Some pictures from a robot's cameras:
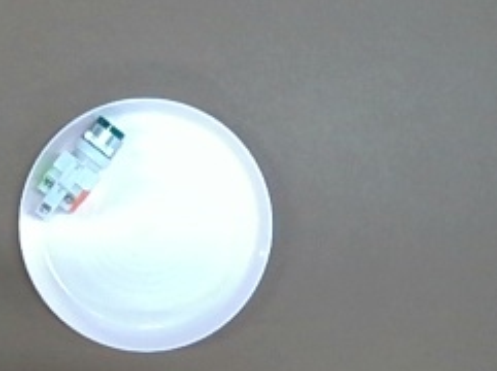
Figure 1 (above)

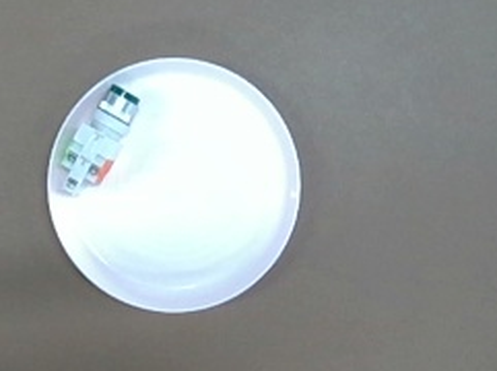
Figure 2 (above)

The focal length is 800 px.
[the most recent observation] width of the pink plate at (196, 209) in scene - 18.5 centimeters.
